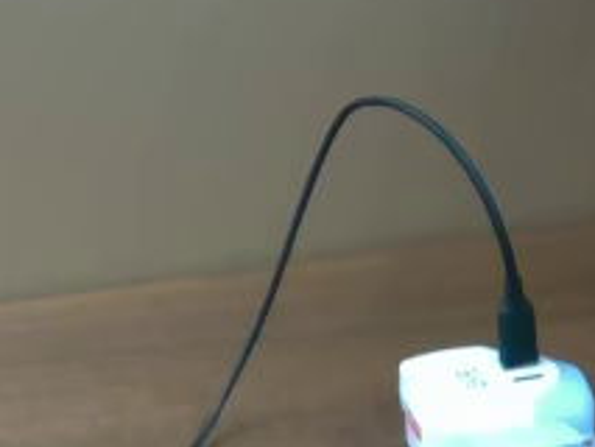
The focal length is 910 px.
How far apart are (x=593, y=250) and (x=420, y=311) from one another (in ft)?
0.427

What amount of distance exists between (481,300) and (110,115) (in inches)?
10.18

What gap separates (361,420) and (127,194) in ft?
0.801

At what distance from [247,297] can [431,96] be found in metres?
0.175

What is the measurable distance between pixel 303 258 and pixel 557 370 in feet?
0.949

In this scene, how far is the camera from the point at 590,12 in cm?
60.3

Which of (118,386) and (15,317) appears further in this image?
(15,317)

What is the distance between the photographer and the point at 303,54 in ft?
1.929

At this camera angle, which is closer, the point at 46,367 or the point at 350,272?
the point at 46,367

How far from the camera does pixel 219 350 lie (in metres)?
0.529

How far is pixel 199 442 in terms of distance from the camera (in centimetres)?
43.7

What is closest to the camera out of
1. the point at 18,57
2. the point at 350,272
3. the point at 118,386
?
the point at 118,386

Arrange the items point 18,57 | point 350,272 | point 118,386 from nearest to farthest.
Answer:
point 118,386 → point 18,57 → point 350,272

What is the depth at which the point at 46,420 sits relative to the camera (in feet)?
1.551

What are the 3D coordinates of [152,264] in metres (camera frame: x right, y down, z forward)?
(-0.103, 0.029, 0.627)

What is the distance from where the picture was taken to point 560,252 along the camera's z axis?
60.5 cm

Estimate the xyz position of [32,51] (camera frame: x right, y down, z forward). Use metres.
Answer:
(-0.168, -0.108, 0.564)

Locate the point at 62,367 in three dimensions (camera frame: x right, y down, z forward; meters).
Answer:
(-0.141, 0.086, 0.524)

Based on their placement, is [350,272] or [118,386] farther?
[350,272]

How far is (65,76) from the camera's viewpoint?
0.573m

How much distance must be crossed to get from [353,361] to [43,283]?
0.243m

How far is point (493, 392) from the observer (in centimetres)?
35.8

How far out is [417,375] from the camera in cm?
38.3
